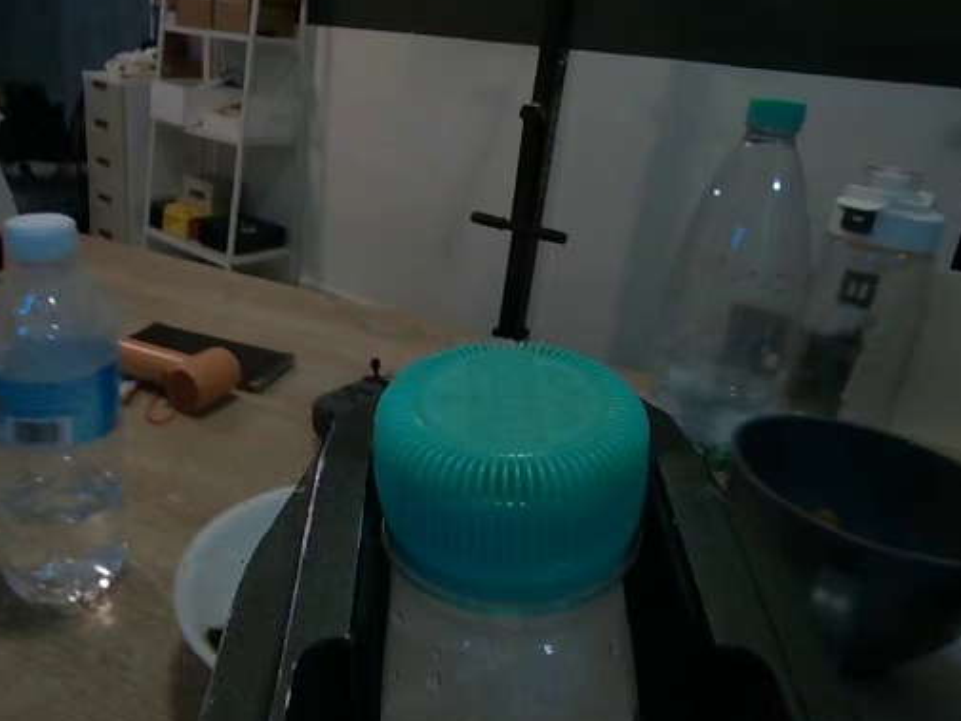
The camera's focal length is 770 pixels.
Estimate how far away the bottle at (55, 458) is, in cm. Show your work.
True span: about 18.8 cm
Edge pixels: (47, 213), (60, 605)
Span in the image = sqrt((60 - 47)^2 + (605 - 213)^2) = 392 px
Depth = focal length * true span / span in the image = 770 * 18.8 / 392 = 36.9 cm
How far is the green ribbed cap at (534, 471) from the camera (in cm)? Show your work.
True span: about 2.6 cm
Edge pixels: (375, 471), (646, 471)
Span in the image = 646 - 375 = 271 px
Depth = focal length * true span / span in the image = 770 * 2.6 / 271 = 7.4 cm
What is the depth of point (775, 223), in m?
0.421
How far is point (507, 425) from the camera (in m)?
0.073
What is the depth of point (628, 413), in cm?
7.7
